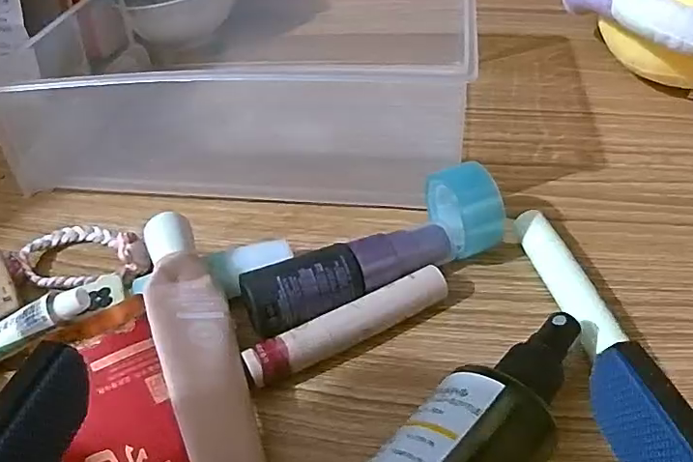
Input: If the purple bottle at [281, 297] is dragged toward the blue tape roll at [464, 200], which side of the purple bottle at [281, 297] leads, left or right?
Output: right
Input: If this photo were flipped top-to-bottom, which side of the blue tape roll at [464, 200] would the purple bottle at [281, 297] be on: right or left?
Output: left
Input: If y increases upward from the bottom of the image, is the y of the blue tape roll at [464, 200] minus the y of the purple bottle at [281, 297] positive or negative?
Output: positive
